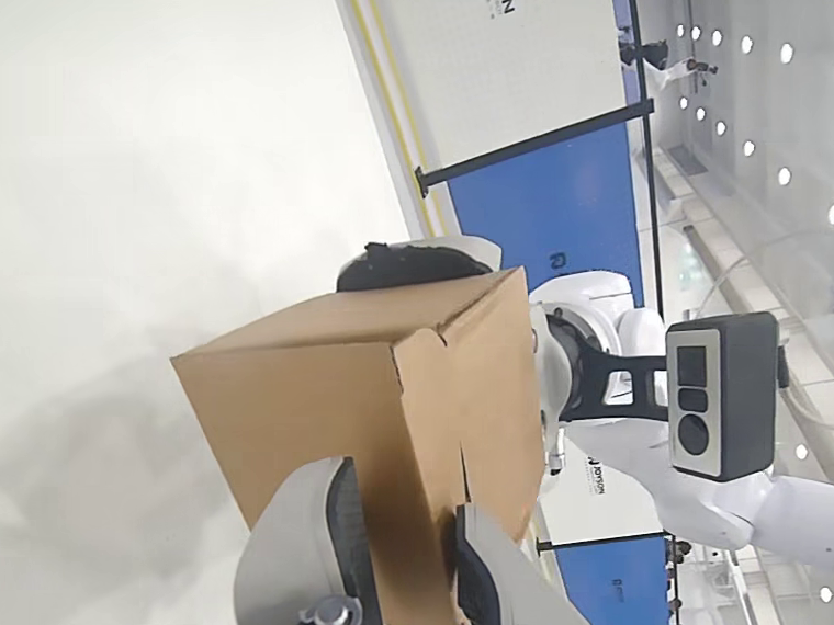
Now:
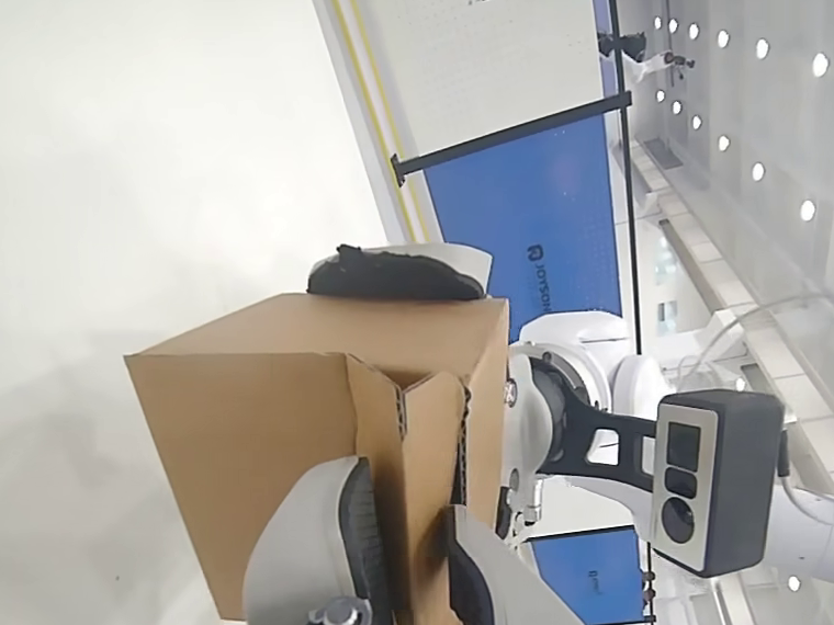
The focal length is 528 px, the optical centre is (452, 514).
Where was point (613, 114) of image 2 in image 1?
[636, 122]
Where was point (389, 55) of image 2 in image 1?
[413, 70]
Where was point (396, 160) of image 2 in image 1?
[420, 172]
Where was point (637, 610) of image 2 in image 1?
[663, 620]
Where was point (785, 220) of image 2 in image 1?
[812, 225]
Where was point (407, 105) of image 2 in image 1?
[431, 118]
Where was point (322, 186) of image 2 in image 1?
[350, 196]
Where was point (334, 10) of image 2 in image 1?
[359, 28]
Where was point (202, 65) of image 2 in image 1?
[239, 83]
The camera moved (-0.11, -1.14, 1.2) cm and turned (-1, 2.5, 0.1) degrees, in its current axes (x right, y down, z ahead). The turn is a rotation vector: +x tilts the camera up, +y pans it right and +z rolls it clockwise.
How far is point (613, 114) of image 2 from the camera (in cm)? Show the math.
Same point in image 1: (636, 122)
Lens distortion: too large to triangulate
Estimated depth ≈ 231.2 cm
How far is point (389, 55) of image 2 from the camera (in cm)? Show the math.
Same point in image 1: (413, 70)
Lens distortion: too large to triangulate
Estimated depth ≈ 232.0 cm
